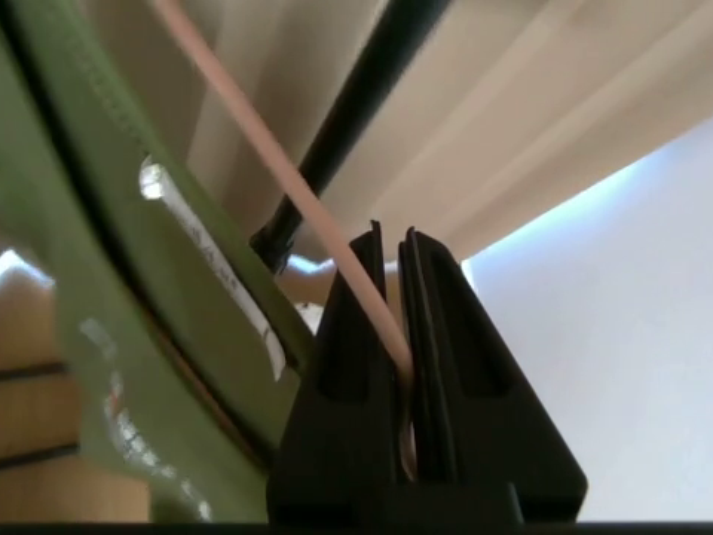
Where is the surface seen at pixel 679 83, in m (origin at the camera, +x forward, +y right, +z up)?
(0.773, 0.522, 0.296)

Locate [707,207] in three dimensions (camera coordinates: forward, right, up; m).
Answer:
(0.799, 0.587, 0.100)

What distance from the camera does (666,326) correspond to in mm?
876

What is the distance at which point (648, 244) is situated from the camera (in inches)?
35.01

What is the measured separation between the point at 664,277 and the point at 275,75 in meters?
0.754

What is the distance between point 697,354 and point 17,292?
4.151ft

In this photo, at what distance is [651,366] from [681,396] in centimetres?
6.8

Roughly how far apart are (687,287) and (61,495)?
1.183m

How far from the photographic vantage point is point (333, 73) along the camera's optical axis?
2.179ft

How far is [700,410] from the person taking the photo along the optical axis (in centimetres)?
83.6

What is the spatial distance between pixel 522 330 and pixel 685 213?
44.5cm

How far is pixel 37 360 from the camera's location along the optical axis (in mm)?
921

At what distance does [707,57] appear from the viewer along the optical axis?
2.364 ft

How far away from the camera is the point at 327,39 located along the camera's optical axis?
59.9cm

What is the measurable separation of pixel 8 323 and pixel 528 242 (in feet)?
3.590

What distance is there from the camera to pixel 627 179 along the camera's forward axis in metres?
0.913

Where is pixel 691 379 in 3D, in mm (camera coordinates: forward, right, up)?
(846, 593, -199)

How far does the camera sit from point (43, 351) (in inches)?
36.72
